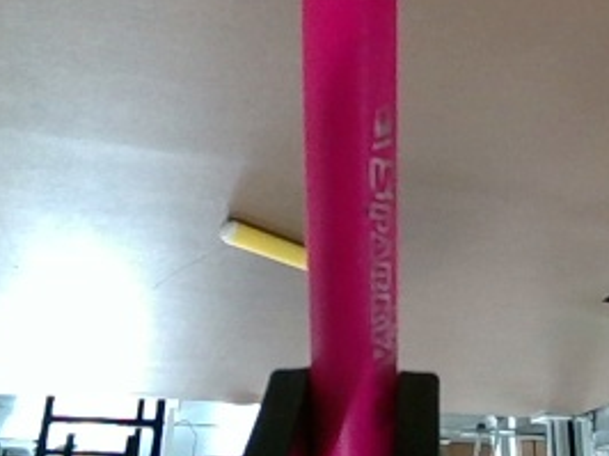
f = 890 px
ok so the surface at <383, 246> and the surface at <175, 97>, which one is further away from the camera in this shot
Answer: the surface at <175, 97>
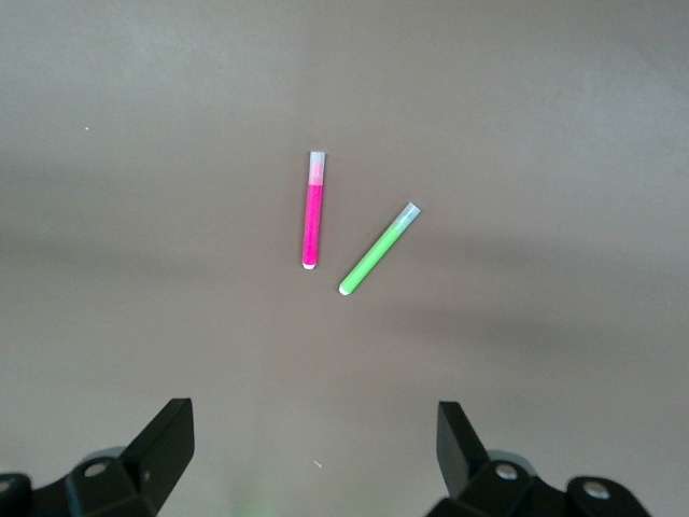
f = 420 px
ok so the surface at <121, 458> and the surface at <655, 145>, which one is further away from the camera in this shot
Answer: the surface at <655, 145>
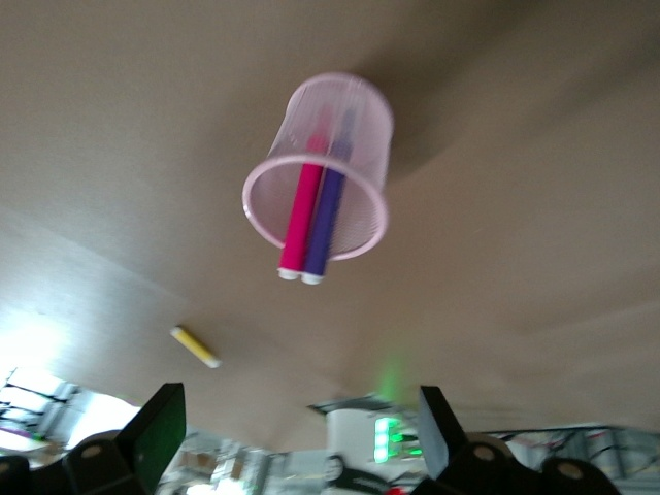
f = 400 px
ok so the surface at <629, 106> and the surface at <635, 364>, which one is further away from the camera in this shot
Answer: the surface at <635, 364>
